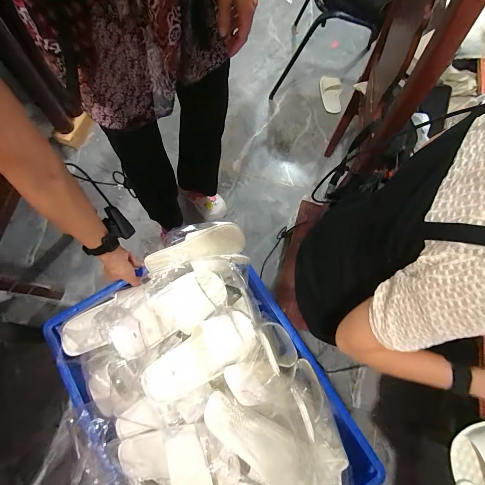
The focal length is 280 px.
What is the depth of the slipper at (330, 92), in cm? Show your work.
Edge pixels: (331, 76), (329, 113)
Actual size across the line of sight ≈ 18.5 cm
Size in the image = √((331 - 329)² + (113 - 76)²) = 37 px
Distance from the camera = focal length · actual size / size in the image = 280 · 18.5 / 37 = 140.0 cm
